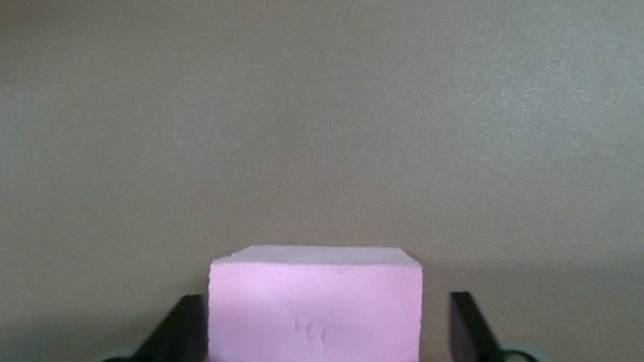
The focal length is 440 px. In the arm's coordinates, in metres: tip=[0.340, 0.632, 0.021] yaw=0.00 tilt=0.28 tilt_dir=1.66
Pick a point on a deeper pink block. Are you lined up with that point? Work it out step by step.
Deeper pink block: at (316, 326)
Spot straight below the gripper: (329, 301)
Error right in the image ≈ -0.001 m
Error up in the image ≈ 0.000 m
Image right, in the arm's axes = (cos(yaw), sin(yaw)) = (cos(0.00), sin(0.00)) = (1.000, 0.000)
Image up, in the arm's axes = (-sin(yaw), cos(yaw)) = (0.000, 1.000)
Move = error right × image right + error up × image up = -0.001 × (1.000, 0.000) + 0.000 × (0.000, 1.000) = (-0.001, 0.000) m
New position = tip + move = (0.340, 0.632) + (-0.001, 0.000) = (0.339, 0.632) m
Length of the move = √((-0.001)² + 0.000²) = 0.001 m
Lined up (within 0.02 m)? 0.001 < 0.02, so yes
